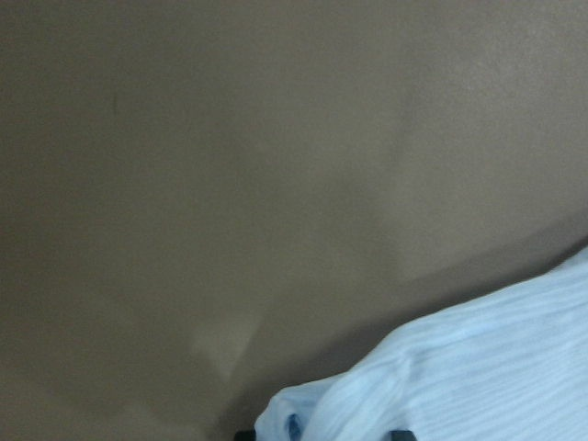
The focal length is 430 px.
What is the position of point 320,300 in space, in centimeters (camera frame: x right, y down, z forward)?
(0.9, 2.7, 15.1)

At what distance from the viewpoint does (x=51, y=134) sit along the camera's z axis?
4.96 inches

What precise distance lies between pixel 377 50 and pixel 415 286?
0.277 feet

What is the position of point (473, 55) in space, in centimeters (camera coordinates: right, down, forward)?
(6.4, -6.0, 15.2)

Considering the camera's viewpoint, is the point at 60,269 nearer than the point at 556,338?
Yes

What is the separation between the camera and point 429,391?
150 mm

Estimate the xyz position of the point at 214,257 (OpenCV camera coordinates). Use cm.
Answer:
(-2.6, 1.1, 14.1)

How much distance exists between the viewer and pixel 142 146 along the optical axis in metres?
0.13

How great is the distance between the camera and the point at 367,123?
0.480 ft

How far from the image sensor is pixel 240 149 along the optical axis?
0.454 feet

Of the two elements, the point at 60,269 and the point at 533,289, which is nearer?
the point at 60,269

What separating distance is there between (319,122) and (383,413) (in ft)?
0.33

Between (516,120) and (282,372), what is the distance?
0.413 ft

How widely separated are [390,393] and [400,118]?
94mm

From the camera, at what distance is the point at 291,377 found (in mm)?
152

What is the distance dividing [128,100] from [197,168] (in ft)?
0.09

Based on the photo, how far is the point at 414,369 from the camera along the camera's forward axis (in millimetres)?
147

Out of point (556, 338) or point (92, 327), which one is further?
point (556, 338)

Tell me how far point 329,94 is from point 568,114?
0.312ft

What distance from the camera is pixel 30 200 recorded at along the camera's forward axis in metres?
0.13

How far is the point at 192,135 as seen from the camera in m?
0.14
